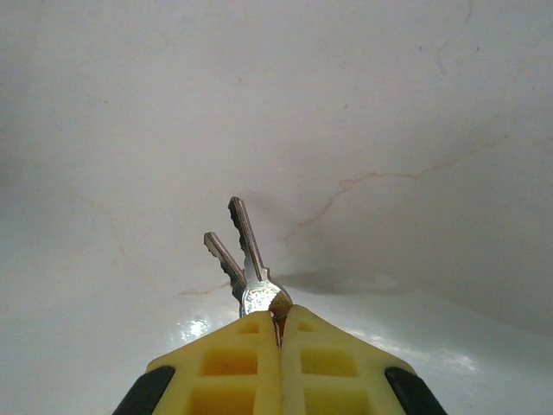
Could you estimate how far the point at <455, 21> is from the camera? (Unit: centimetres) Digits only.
8.9
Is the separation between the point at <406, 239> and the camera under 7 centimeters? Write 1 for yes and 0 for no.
0
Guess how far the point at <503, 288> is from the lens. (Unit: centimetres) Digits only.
9.2
